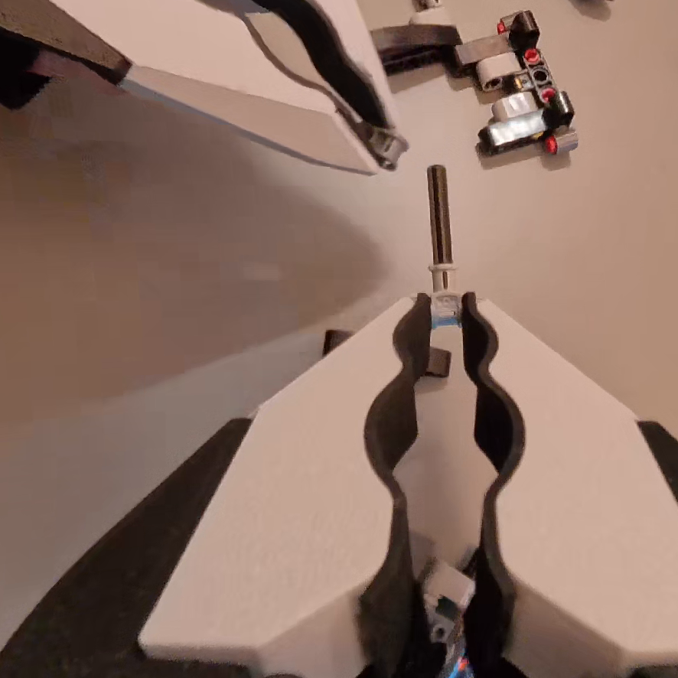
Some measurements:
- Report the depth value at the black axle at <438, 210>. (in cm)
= 14.7
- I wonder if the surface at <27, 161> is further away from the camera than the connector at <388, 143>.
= Yes.
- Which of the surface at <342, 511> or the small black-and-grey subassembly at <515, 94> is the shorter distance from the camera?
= surface at <342, 511>
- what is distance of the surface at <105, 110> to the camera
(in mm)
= 226
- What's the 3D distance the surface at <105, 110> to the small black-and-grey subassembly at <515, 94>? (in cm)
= 13.9
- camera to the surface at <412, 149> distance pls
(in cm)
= 21.7
